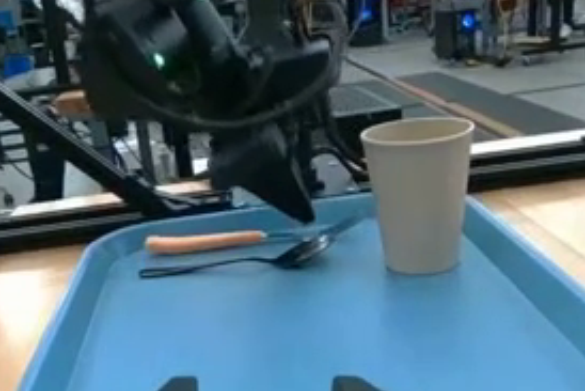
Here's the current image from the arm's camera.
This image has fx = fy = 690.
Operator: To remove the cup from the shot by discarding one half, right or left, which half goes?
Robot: Right
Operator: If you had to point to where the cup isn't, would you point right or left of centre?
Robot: Left
